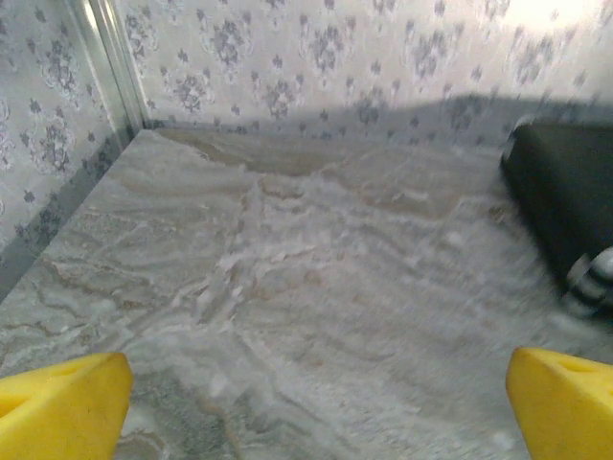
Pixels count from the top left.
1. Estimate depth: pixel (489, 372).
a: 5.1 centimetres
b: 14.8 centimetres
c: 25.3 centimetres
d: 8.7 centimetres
c
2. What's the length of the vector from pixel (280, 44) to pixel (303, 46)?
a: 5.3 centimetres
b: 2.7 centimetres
b
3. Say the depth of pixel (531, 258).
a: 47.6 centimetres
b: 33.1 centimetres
b
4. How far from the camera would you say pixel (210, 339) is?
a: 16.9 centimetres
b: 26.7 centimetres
b
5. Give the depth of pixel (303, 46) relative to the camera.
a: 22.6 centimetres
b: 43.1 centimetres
b
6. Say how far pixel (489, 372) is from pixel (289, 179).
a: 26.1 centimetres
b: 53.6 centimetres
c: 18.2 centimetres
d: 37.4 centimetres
a
